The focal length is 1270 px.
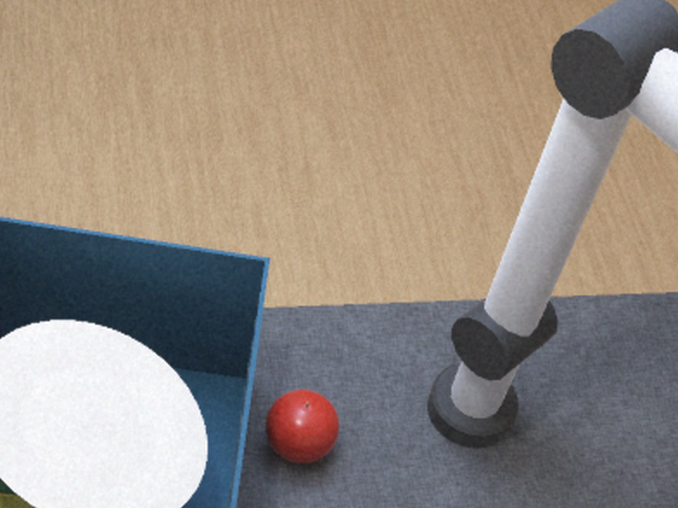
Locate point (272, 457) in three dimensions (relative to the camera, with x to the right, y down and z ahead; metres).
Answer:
(-0.076, 0.230, 1.424)

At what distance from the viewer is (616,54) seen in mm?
1031

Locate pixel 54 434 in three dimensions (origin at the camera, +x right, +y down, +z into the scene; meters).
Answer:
(-0.272, 0.172, 1.204)

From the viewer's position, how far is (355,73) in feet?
9.298

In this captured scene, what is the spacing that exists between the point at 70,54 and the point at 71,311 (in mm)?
1436

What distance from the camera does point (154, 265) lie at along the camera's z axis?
134.0 centimetres

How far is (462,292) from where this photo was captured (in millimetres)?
2470

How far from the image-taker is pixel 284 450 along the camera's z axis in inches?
54.43

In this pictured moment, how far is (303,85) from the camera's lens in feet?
9.130

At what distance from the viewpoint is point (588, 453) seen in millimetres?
1492

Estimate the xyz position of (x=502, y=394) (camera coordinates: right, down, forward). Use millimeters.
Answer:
(187, 161, 1435)

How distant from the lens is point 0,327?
1443mm

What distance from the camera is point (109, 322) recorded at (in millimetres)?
1421
